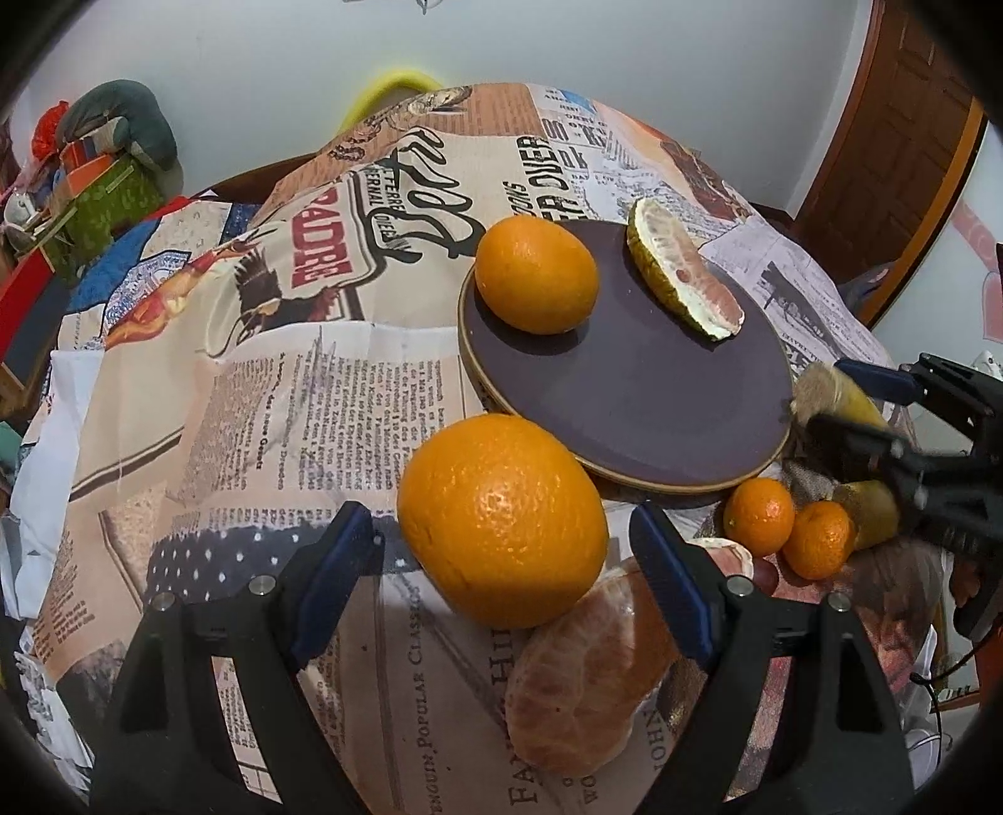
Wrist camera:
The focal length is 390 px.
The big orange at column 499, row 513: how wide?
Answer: Close to 4.9 centimetres.
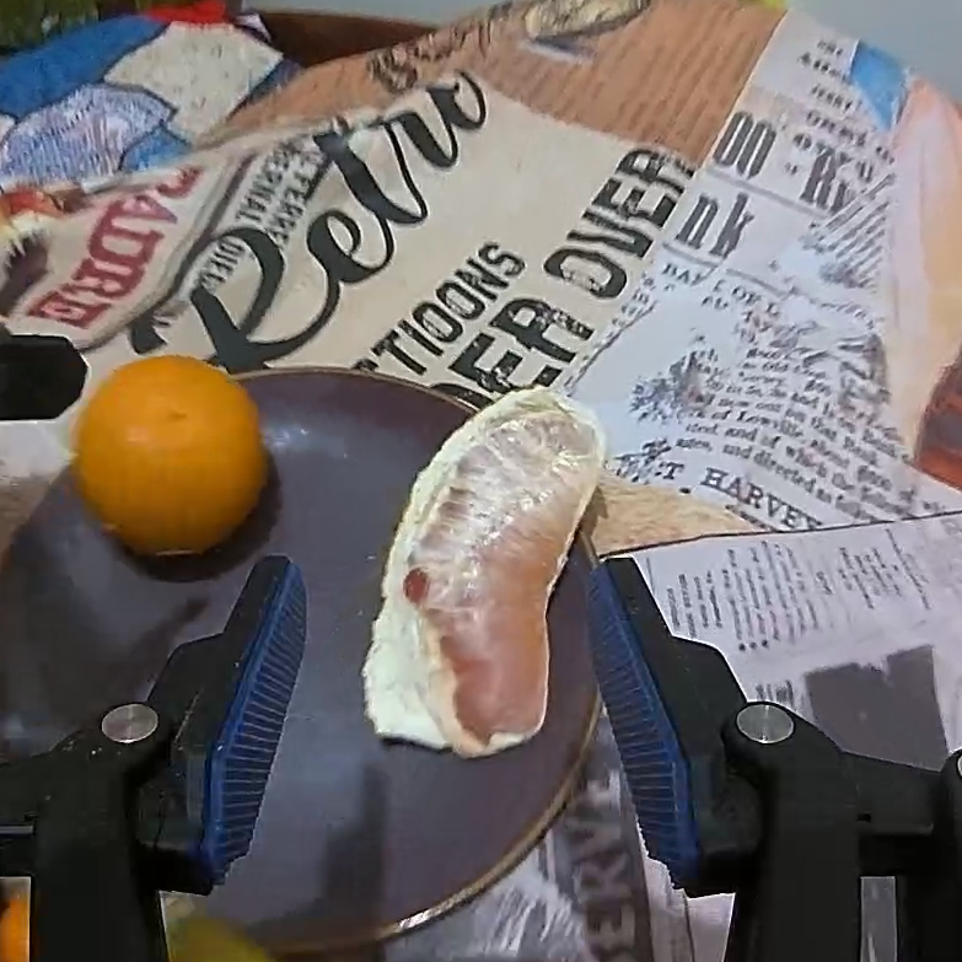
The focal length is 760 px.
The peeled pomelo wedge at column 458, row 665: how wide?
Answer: Close to 4.8 centimetres.
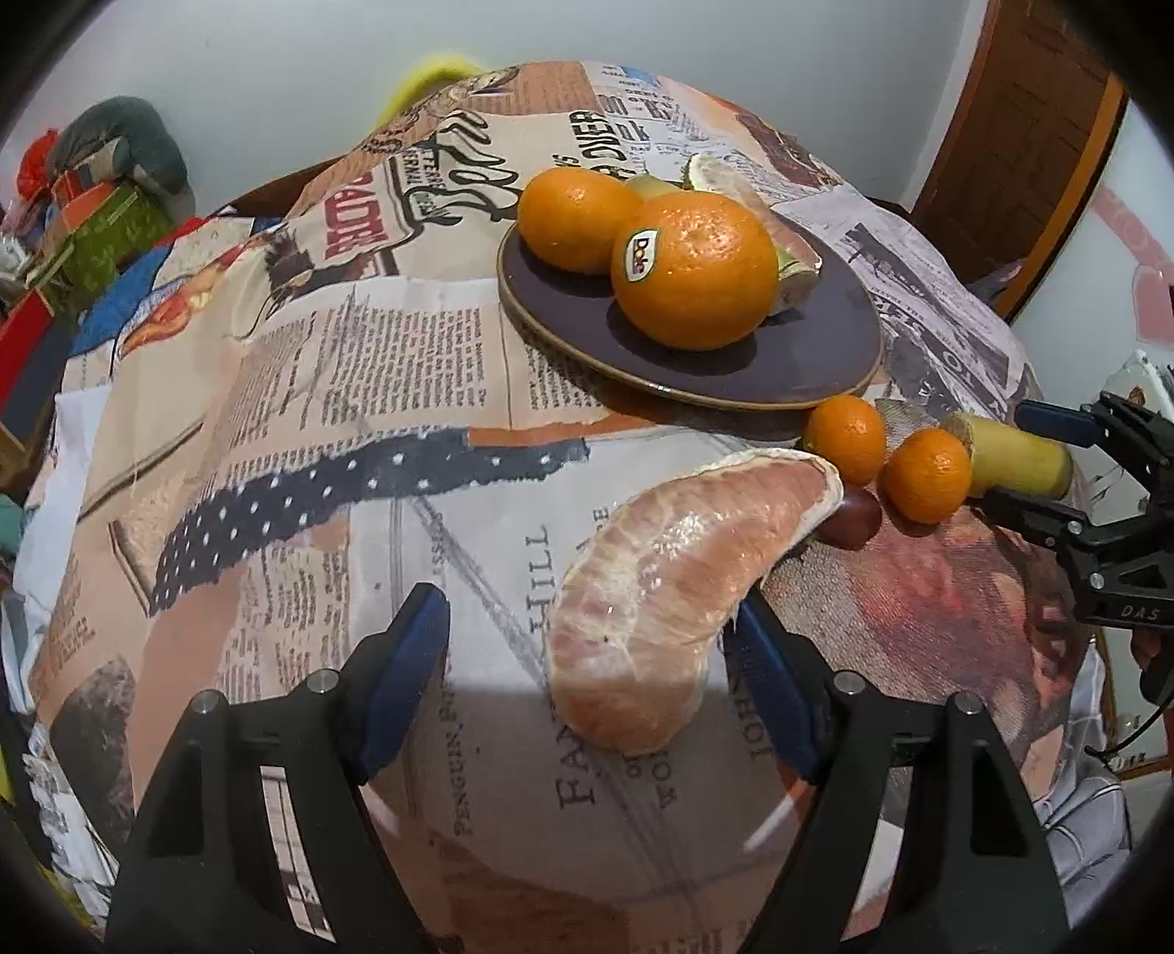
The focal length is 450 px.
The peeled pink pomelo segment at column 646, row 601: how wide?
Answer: Close to 3.9 centimetres.
